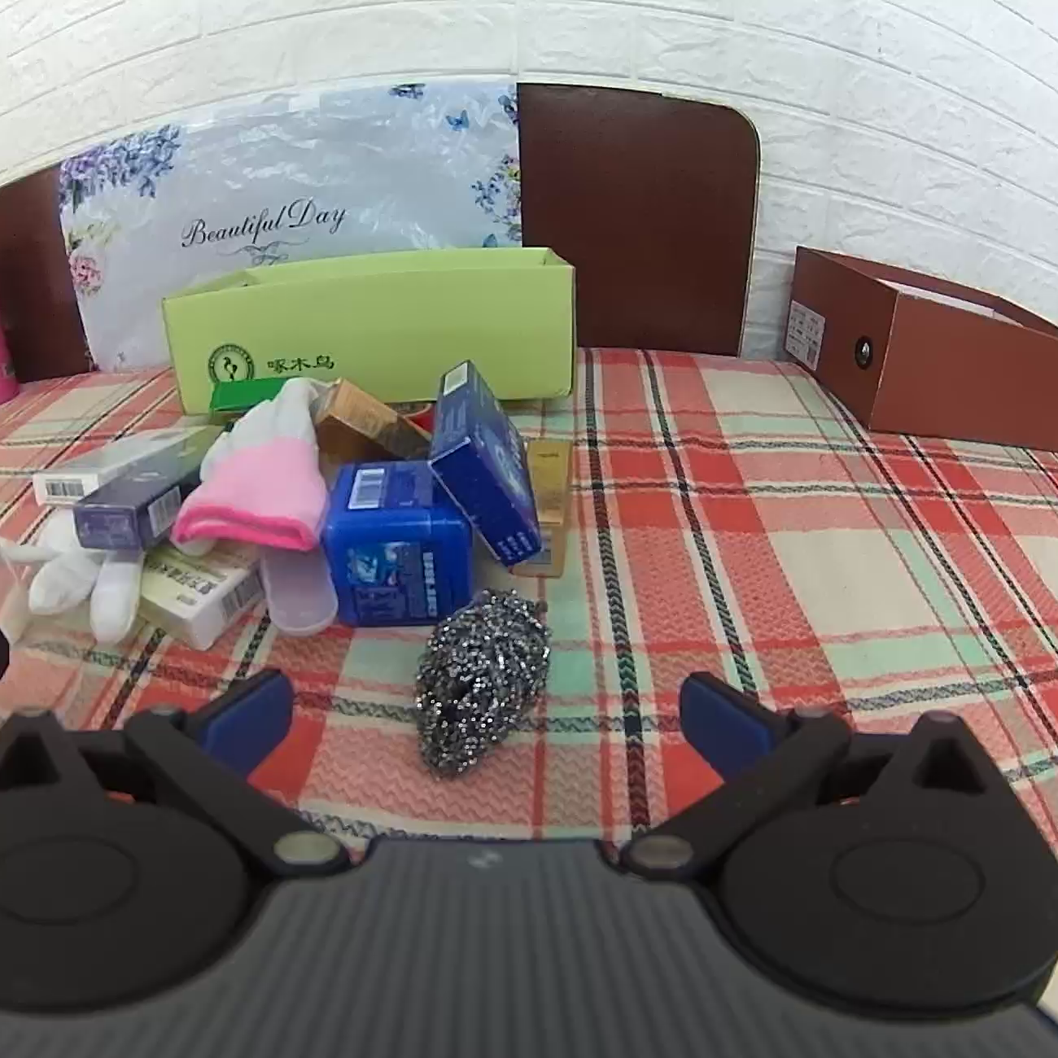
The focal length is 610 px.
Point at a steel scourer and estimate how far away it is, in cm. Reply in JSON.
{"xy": [482, 675], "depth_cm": 18.8}
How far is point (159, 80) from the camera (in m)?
0.417
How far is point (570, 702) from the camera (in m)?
0.220
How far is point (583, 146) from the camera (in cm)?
43.7
